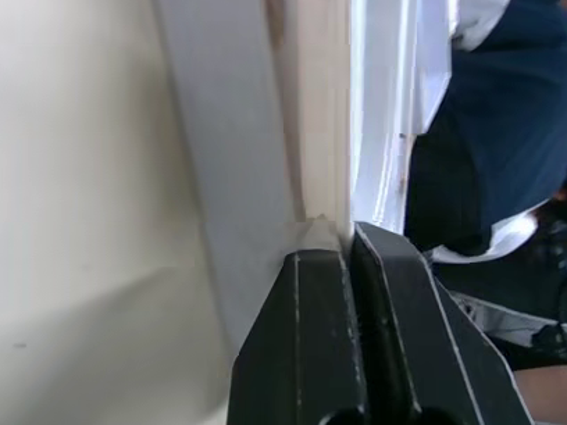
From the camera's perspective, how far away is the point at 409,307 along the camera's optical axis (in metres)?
0.069

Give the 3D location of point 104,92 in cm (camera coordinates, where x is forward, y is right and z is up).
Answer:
(8.9, -2.9, 2.0)

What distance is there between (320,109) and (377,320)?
0.036 m

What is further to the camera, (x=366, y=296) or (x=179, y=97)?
(x=179, y=97)

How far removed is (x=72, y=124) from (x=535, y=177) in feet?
3.238

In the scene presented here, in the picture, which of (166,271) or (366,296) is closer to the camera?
(366,296)

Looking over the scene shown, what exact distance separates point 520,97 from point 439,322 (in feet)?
3.134

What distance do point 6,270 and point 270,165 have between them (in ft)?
0.151

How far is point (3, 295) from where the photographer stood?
75 mm

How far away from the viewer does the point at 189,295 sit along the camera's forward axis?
111 millimetres

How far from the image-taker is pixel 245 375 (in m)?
0.064

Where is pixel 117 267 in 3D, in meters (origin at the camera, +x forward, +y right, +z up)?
(0.093, -0.028, -0.009)

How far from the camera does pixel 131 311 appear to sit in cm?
9.6

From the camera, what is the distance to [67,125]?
3.29 inches

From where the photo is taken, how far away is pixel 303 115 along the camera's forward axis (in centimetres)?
9.0

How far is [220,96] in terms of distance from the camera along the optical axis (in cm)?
10.1

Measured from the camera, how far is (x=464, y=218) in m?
0.960

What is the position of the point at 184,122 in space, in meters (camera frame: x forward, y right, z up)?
(0.107, -0.019, 0.018)
